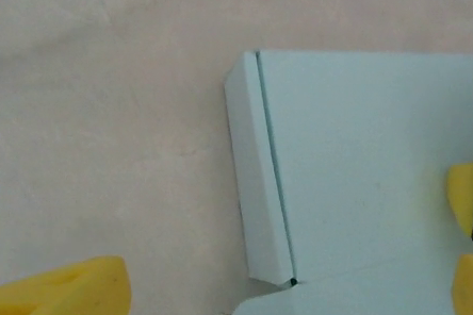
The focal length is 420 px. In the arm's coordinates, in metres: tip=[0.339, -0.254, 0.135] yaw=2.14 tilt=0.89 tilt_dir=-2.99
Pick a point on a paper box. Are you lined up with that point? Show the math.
Paper box: pixel (373, 155)
Going straight down, the gripper lands at: (176, 272)
Error right in the picture ≈ 0.079 m
Error up in the picture ≈ 0.051 m
Picture right, in the arm's axes = (cos(yaw), sin(yaw)) = (cos(2.14), sin(2.14)) = (-0.539, 0.842)
Picture up, in the arm's axes = (-sin(yaw), cos(yaw)) = (-0.842, -0.539)
Move = error right * picture right + error up * picture up = 0.079 * (-0.539, 0.842) + 0.051 * (-0.842, -0.539) = (-0.086, 0.039) m
Target = tip + move = (0.339, -0.254) + (-0.086, 0.039) = (0.253, -0.215) m
Distance to move = sqrt((-0.086)^2 + 0.039^2) = 0.094 m
Lined up (within 0.02 m)? 0.094 >= 0.02, so no
